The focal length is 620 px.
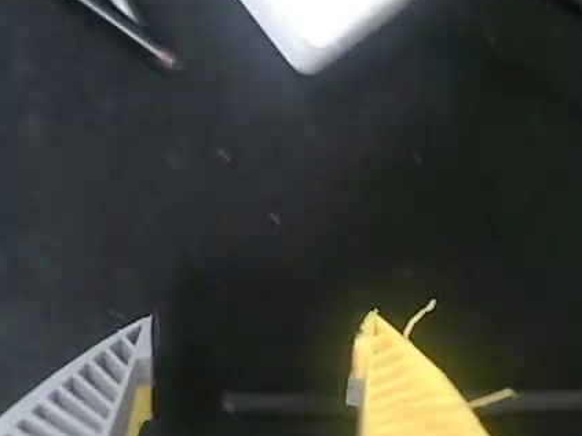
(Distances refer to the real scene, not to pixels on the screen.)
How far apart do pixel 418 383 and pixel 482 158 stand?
0.214 ft

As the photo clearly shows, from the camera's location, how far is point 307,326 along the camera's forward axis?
13.2cm

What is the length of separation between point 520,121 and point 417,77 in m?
0.025

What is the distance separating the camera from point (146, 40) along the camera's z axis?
125mm

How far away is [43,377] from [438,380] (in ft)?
0.254

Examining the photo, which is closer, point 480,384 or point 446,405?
point 446,405

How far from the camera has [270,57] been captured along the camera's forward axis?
0.434ft

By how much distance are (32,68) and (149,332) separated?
0.058 m

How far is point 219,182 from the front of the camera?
12.9 cm

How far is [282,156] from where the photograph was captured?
132 millimetres

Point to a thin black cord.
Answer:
[278,406]

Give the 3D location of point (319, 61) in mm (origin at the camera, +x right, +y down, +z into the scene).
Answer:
(6, -31, 127)

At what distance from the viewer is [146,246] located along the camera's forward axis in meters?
0.126

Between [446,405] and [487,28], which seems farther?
[487,28]

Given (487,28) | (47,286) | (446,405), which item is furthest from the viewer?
(487,28)

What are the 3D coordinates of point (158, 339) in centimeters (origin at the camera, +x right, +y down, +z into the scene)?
(-2.7, 2.5, 12.6)

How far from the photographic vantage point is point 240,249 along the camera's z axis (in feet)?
0.426

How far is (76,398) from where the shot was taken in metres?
0.093
